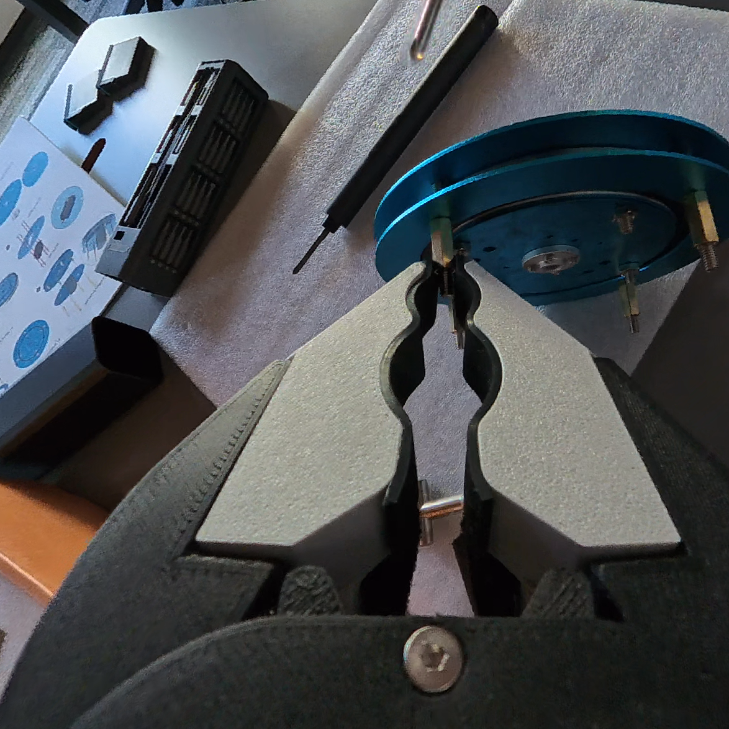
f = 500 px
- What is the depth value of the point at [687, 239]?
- about 13.5 centimetres
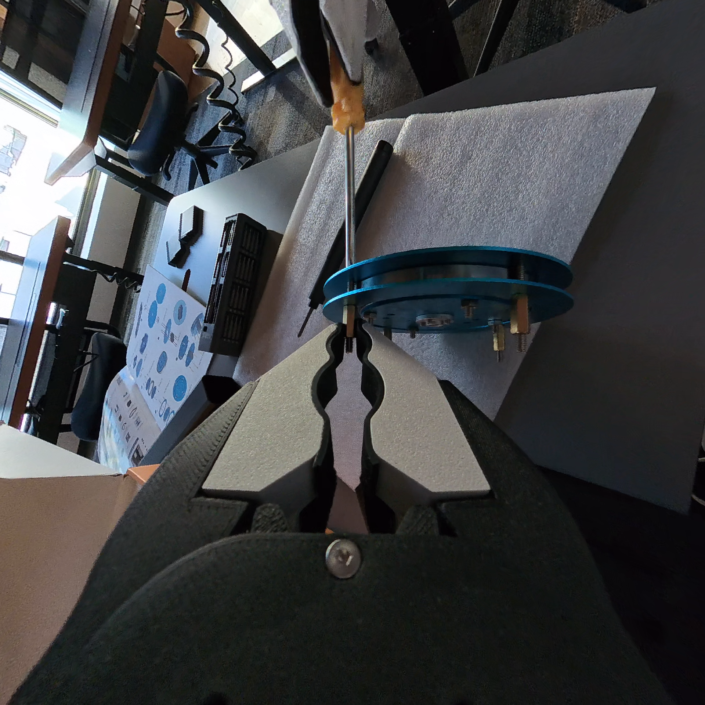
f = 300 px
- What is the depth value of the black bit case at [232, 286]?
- about 35.1 centimetres
